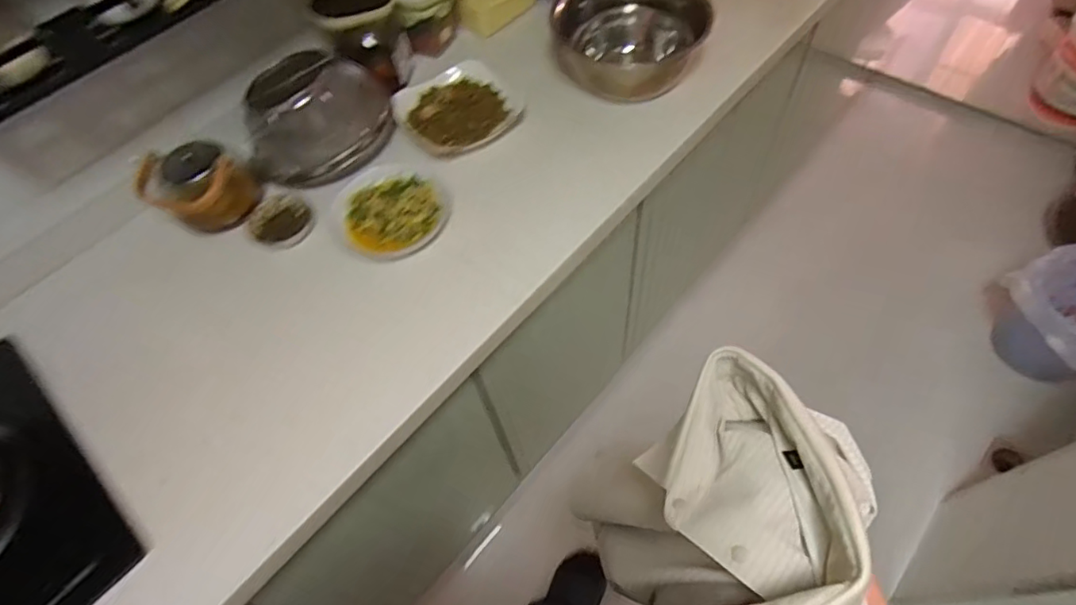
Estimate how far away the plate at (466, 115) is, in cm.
91.4
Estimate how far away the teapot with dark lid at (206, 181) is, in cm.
83.8
